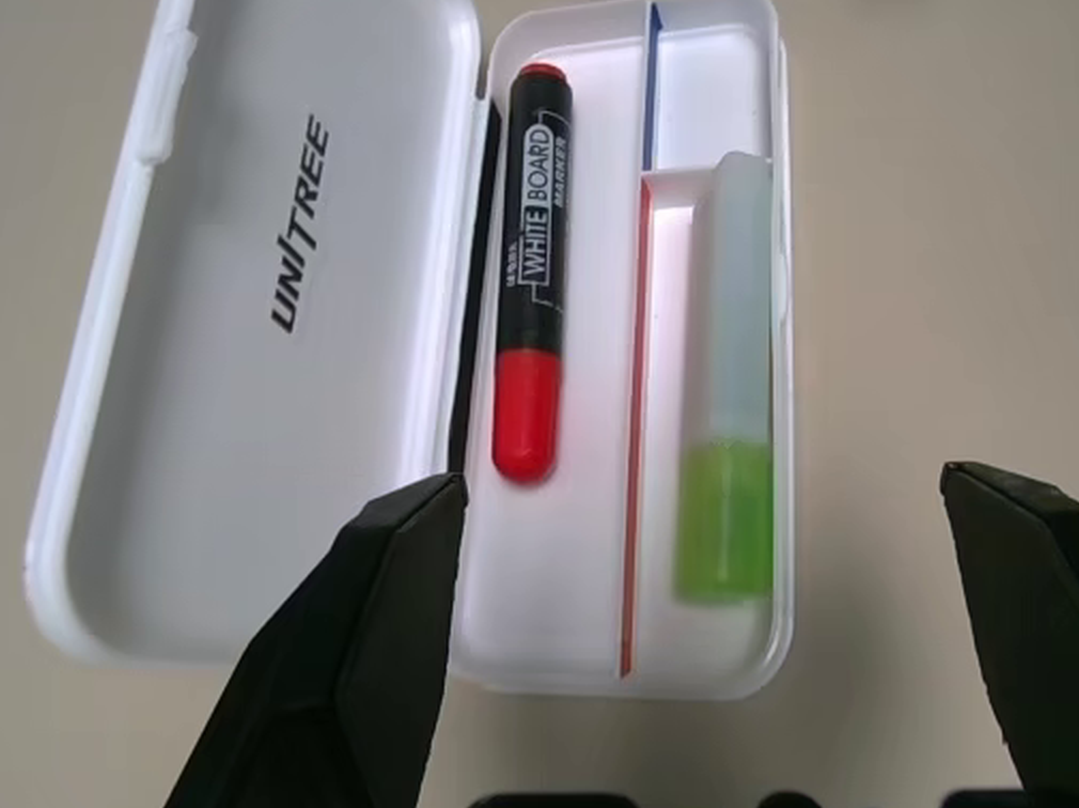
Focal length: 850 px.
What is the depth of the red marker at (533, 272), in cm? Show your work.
True size: about 1.6 cm
Opposite edges: (502, 271), (564, 274)
Size in the image = sqrt((564 - 502)^2 + (274 - 271)^2) = 62 px
Depth = focal length * true size / size in the image = 850 * 1.6 / 62 = 21.9 cm
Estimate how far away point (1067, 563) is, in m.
0.09
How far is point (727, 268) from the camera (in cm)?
20.6
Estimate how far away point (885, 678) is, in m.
0.19
